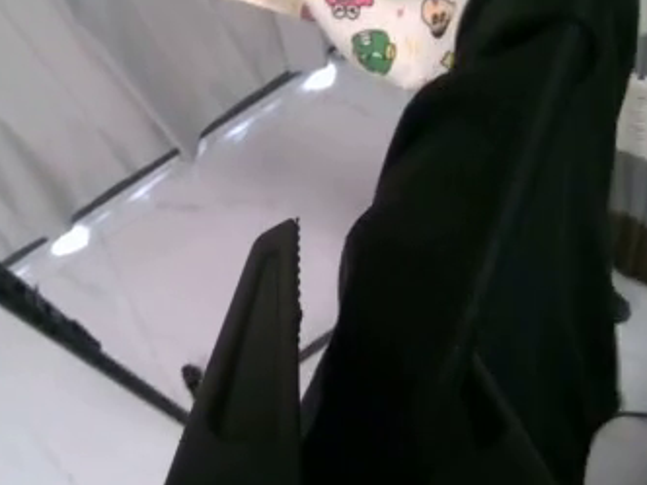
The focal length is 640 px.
Of the two, the point at (289, 47) and the point at (129, 447), the farther is the point at (289, 47).
Comparing the point at (634, 324) with the point at (170, 149), the object at greater depth is the point at (170, 149).
The segment joining the point at (170, 149) and the point at (289, 47) has a length of 0.4 meters.
The estimated depth of the point at (283, 145) from the camera is 1.6 meters.
The distance between the lens and the point at (279, 100) is 1.7 meters.
The depth of the point at (322, 123) is 1.6 meters.
